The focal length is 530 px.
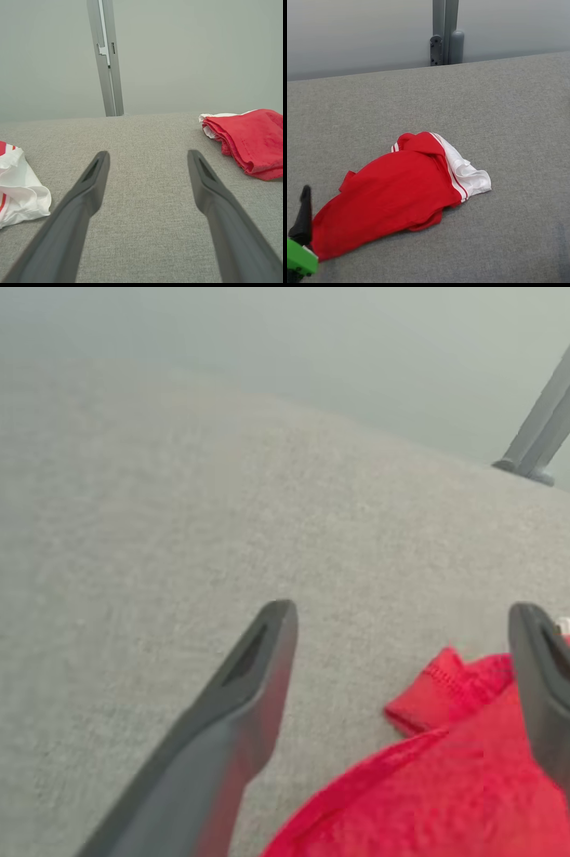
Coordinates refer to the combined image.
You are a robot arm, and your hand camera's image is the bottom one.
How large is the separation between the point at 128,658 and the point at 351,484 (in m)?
0.185

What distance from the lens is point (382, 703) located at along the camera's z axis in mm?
229

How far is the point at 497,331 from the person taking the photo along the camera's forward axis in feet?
2.000

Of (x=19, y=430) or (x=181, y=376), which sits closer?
(x=19, y=430)

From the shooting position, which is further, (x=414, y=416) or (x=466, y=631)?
(x=414, y=416)

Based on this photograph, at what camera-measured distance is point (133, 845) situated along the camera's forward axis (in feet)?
0.212

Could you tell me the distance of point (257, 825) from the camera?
0.188m

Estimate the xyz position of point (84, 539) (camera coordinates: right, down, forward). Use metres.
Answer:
(-0.090, -0.015, 0.261)

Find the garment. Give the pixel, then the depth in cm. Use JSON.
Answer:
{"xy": [444, 848], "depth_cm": 16.2}

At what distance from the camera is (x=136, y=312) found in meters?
0.676

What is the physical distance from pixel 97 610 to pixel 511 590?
22.5 cm

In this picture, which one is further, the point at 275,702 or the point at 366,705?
the point at 366,705

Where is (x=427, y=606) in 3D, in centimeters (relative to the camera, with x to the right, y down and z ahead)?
(7.8, 1.8, 27.6)

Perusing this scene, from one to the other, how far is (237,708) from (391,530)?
24.9 cm

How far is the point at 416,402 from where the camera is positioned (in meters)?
0.688

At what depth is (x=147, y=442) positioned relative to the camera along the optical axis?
1.062 ft

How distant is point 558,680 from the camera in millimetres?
78

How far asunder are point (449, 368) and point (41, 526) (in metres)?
0.558
